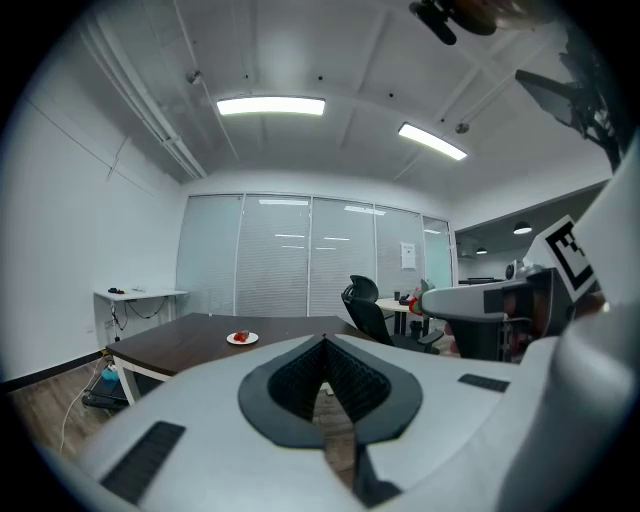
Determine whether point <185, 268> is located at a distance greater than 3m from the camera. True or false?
false
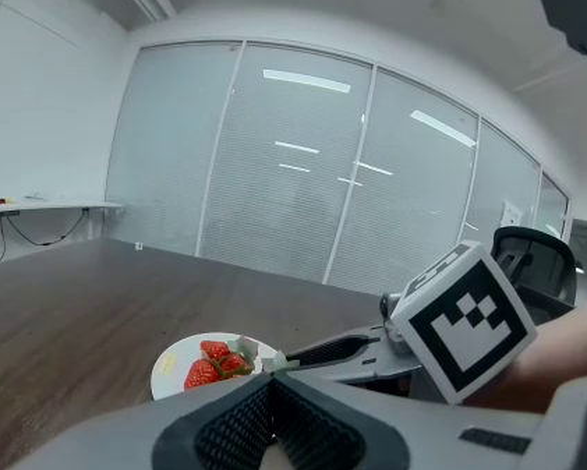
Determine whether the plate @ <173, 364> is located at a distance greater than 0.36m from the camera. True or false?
false
